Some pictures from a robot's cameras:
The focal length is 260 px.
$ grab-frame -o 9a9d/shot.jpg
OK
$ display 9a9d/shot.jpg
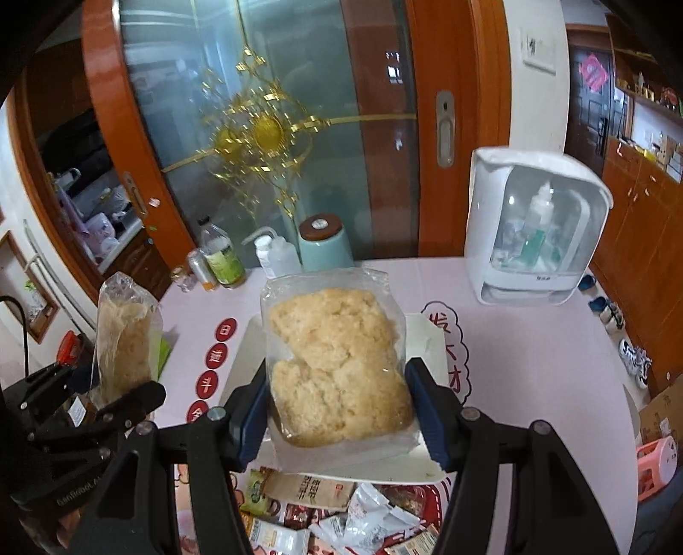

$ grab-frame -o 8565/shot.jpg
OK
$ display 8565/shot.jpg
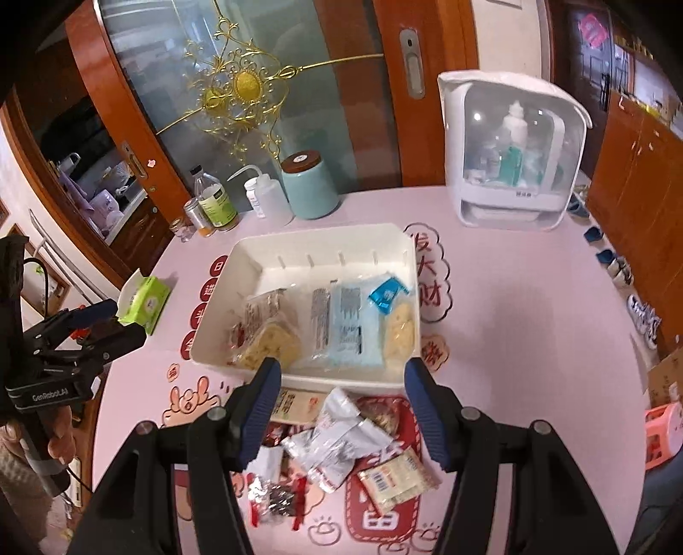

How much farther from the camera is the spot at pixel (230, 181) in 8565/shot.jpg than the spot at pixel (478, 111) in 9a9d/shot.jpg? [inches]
11.4 inches
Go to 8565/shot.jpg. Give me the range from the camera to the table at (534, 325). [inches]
~12.8 inches
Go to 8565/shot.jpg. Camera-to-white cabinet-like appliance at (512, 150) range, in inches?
~12.6 inches
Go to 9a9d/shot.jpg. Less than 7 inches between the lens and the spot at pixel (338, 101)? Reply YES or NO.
NO
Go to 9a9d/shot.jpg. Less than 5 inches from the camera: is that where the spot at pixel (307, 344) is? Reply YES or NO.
YES
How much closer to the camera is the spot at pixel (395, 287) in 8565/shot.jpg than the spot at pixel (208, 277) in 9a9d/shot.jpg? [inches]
8.7 inches
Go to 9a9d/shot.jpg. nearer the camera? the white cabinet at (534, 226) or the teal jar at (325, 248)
The white cabinet
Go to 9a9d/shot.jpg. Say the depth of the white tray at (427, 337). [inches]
~16.0 inches
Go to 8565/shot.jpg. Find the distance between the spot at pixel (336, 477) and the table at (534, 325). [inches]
~14.1 inches
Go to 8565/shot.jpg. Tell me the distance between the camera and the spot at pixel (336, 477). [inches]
~10.2 inches
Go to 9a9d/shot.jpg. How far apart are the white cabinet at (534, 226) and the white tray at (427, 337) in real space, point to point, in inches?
~10.7 inches
